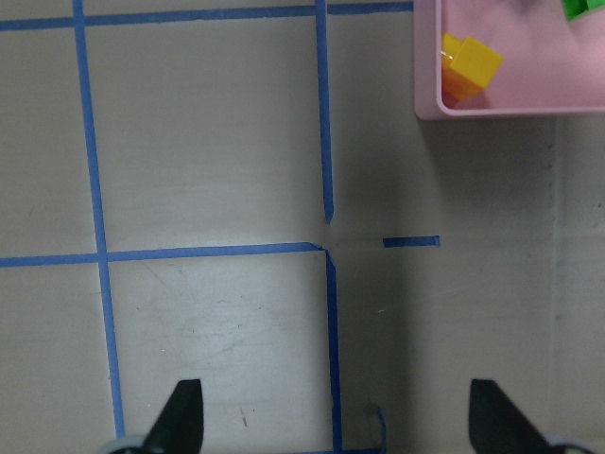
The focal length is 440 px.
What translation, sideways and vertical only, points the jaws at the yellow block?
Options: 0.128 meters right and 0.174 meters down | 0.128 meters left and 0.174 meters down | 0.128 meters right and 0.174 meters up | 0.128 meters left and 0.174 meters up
0.128 meters right and 0.174 meters up
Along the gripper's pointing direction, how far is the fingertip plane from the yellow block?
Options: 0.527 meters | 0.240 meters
0.240 meters
